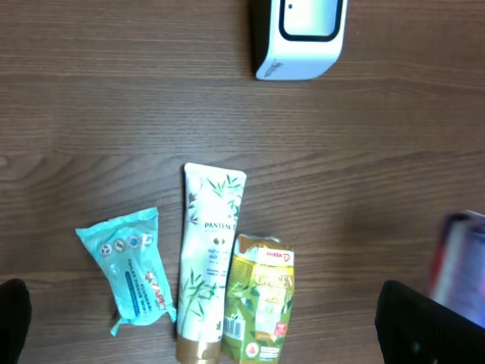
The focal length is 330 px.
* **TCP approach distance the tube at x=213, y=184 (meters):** 0.264
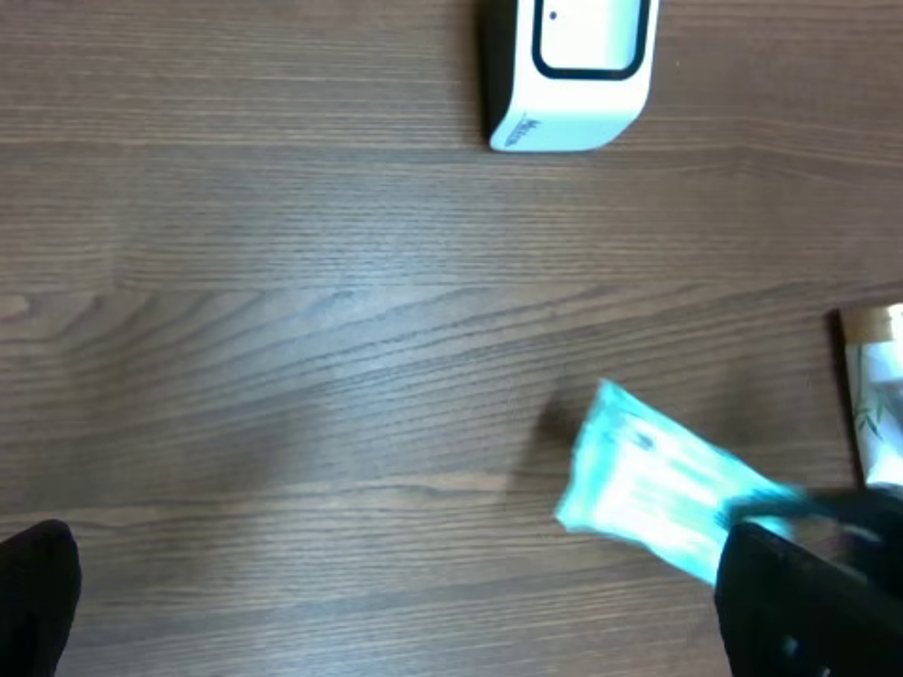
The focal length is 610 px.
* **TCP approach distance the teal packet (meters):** 0.199
